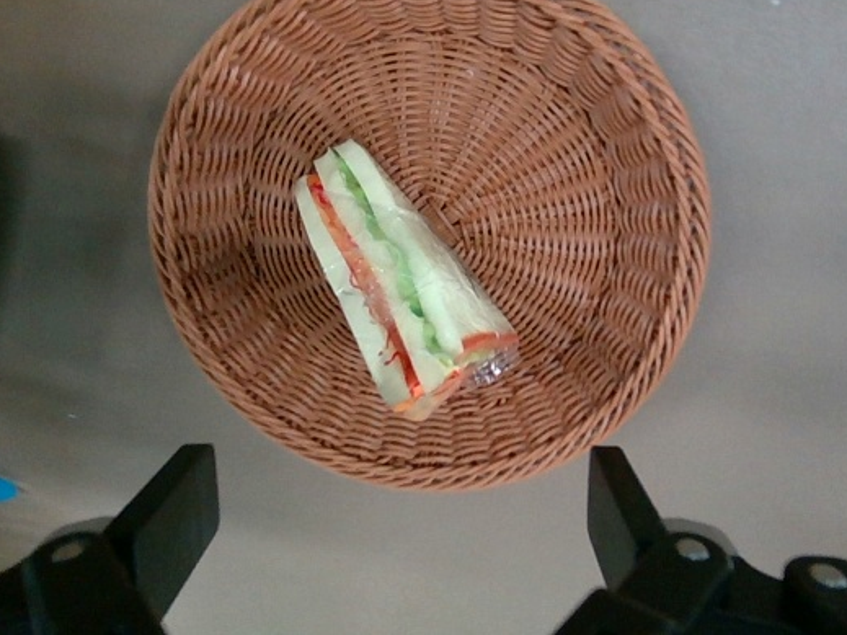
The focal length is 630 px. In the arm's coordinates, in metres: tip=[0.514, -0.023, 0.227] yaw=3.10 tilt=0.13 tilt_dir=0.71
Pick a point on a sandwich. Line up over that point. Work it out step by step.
Sandwich: at (402, 281)
Spot straight below the gripper: (453, 293)
Error right in the picture ≈ -0.024 m
Error up in the picture ≈ 0.005 m
Picture right, in the arm's axes = (cos(yaw), sin(yaw)) = (cos(3.10), sin(3.10)) = (-0.999, 0.042)
Picture up, in the arm's axes = (-sin(yaw), cos(yaw)) = (-0.042, -0.999)
Move = error right · picture right + error up · picture up = -0.024 · (-0.999, 0.042) + 0.005 · (-0.042, -0.999) = (0.024, -0.006) m
Target = tip + move = (0.514, -0.023) + (0.024, -0.006) = (0.538, -0.029) m
Distance to move = √(0.024² + (-0.006)²) = 0.025 m
Lined up before moving (within 0.02 m)? 0.025 ≥ 0.02, so no
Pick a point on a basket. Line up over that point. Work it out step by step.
Basket: at (616, 98)
Spot straight below the gripper: (453, 293)
Error right in the picture ≈ 0.077 m
Error up in the picture ≈ 0.085 m
Picture right, in the arm's axes = (cos(yaw), sin(yaw)) = (cos(3.10), sin(3.10)) = (-0.999, 0.042)
Picture up, in the arm's axes = (-sin(yaw), cos(yaw)) = (-0.042, -0.999)
Move = error right · picture right + error up · picture up = 0.077 · (-0.999, 0.042) + 0.085 · (-0.042, -0.999) = (-0.080, -0.082) m
Target = tip + move = (0.514, -0.023) + (-0.080, -0.082) = (0.434, -0.105) m
Distance to move = √((-0.080)² + (-0.082)²) = 0.115 m
Lined up before moving (within 0.02 m)? 0.115 ≥ 0.02, so no
